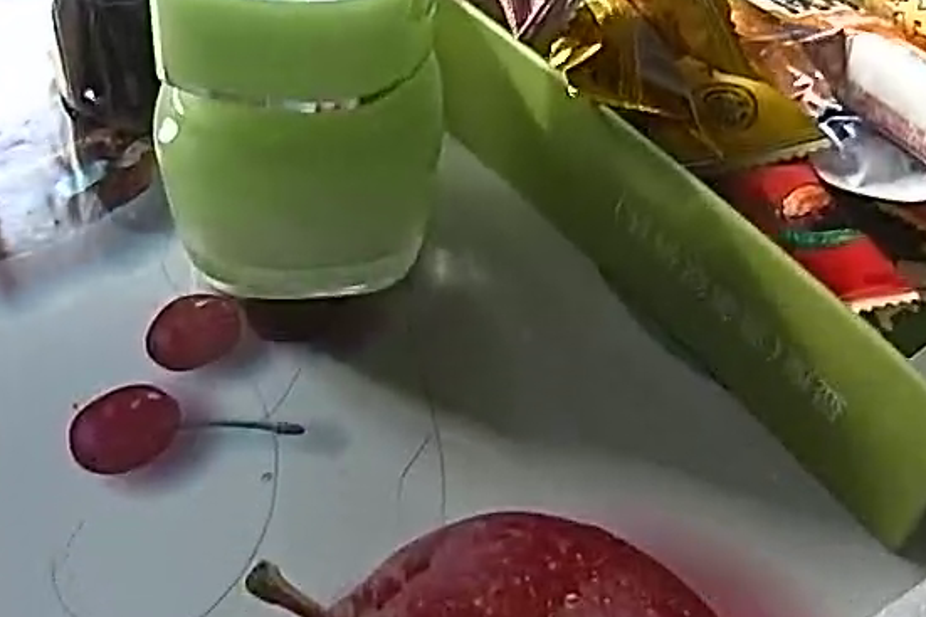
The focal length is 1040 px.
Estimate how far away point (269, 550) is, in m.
0.165
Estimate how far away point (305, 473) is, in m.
0.175
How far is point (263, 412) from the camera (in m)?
0.182
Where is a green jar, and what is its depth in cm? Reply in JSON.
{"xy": [298, 111], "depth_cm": 16.3}
